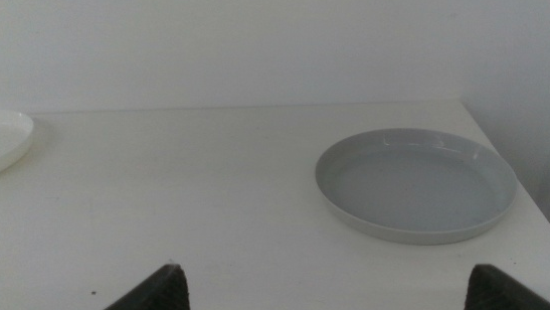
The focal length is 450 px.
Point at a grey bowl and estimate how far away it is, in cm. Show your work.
Location: (415, 183)
Opposite edges: (315, 172), (514, 200)
Size in the image = sqrt((514 - 315)^2 + (200 - 172)^2) = 201 px
Real size: about 17.9 cm
Depth = focal length * real size / size in the image = 450 * 17.9 / 201 = 40.1 cm
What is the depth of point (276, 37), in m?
0.579
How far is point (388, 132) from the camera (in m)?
0.503
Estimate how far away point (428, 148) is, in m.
0.496
